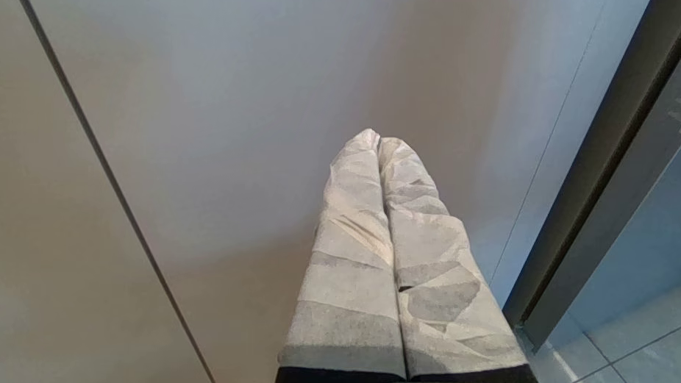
Question: Distance, point (x=16, y=22) to point (x=96, y=381)?
Options: 167.3 cm | 40.3 cm | 104.1 cm | 64.7 cm
Answer: 40.3 cm

Question: Distance, point (x=112, y=133) to point (x=612, y=94)?
Options: 85.5 cm | 55.6 cm | 131.4 cm
Answer: 55.6 cm

Question: Distance, point (x=638, y=176) to point (x=315, y=23)?
Options: 88.8 cm | 164.7 cm | 47.8 cm | 25.8 cm
Answer: 47.8 cm

Question: Depth of point (x=112, y=133) from the viewer?
Options: 146.5 cm | 52.7 cm | 31.6 cm | 87.9 cm
Answer: 31.6 cm

Question: Estimate how far from the lens point (x=16, y=22) is.
Options: 24.7 cm | 49.0 cm | 97.0 cm | 192.4 cm
Answer: 24.7 cm

Question: whats closer to the camera point (x=638, y=176) or point (x=96, y=381)
Options: point (x=96, y=381) | point (x=638, y=176)
Answer: point (x=96, y=381)

Question: How far is point (x=271, y=312) from where the picture was taken?
Options: 57.0 cm | 108.3 cm
Answer: 57.0 cm

Question: Looking at this photo, is point (x=315, y=23) or point (x=612, y=94) farther from where the picture was taken?
Options: point (x=315, y=23) | point (x=612, y=94)
Answer: point (x=612, y=94)

